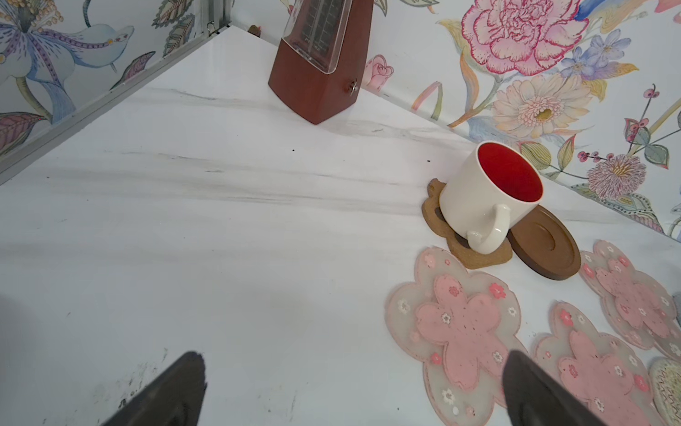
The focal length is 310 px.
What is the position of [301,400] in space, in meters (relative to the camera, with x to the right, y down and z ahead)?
(-0.028, 0.125, 0.231)

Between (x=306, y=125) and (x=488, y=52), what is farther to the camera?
(x=488, y=52)

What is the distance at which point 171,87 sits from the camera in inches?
14.35

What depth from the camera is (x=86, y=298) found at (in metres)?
0.228

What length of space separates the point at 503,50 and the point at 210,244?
0.468 metres

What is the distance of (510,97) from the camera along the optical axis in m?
0.480

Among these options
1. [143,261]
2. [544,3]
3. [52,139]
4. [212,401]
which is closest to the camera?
[212,401]

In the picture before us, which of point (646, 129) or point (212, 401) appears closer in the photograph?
point (212, 401)

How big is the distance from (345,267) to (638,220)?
61.1 cm

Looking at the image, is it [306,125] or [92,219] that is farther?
[306,125]

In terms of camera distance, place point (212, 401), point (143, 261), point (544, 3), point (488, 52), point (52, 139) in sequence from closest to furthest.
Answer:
point (212, 401), point (143, 261), point (52, 139), point (544, 3), point (488, 52)

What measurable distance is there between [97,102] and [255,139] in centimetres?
20.9

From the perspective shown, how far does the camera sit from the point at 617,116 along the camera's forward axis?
0.457m

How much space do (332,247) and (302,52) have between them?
0.223 metres

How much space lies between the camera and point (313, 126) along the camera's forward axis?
40.0 cm

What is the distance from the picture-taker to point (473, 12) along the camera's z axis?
418mm

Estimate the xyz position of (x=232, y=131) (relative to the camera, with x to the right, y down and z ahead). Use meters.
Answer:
(-0.123, -0.087, 0.354)

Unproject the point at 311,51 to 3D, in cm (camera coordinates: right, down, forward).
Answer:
(-3.4, -18.1, 36.0)

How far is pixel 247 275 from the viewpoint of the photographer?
0.269 m

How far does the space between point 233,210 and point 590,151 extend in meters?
0.575

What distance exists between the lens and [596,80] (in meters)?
0.433

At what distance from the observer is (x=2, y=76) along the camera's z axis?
28.7 cm

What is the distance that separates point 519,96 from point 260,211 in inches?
17.26
